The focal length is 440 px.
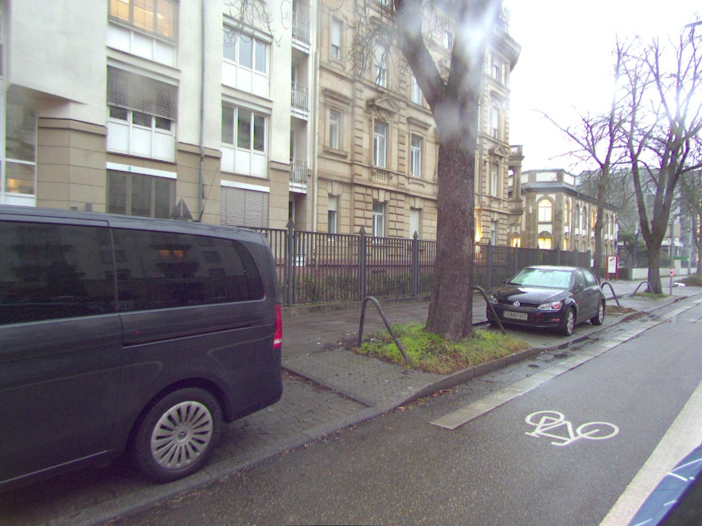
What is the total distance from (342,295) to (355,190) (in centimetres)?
906

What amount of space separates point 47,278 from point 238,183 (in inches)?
541

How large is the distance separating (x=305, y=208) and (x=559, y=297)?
11.2 m

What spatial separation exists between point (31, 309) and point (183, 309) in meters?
0.90

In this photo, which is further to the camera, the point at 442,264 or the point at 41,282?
the point at 442,264

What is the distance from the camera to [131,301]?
9.27ft

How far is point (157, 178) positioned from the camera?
13.8 m

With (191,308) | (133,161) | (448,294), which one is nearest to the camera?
(191,308)

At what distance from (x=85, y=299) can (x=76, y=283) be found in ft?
0.37

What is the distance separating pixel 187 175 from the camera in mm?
14293

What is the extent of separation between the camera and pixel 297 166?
17.9 m

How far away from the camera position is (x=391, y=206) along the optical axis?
21972mm

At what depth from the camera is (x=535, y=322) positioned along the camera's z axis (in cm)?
939

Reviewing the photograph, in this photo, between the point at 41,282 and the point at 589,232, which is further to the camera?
the point at 589,232

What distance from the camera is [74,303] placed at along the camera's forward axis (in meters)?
2.59

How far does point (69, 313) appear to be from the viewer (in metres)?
2.58

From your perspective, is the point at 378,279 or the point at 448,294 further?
the point at 378,279

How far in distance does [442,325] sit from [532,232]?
123ft

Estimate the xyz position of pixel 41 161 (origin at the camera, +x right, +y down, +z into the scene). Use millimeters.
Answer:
(-8563, -2704, 11687)

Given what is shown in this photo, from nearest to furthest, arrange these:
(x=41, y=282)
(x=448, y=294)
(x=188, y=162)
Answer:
(x=41, y=282) < (x=448, y=294) < (x=188, y=162)

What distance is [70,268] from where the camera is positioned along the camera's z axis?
8.44 ft

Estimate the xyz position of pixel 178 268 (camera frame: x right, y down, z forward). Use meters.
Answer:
(-1.22, 0.04, 3.02)

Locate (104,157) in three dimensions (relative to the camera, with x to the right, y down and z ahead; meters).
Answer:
(-7.23, -2.97, 12.44)
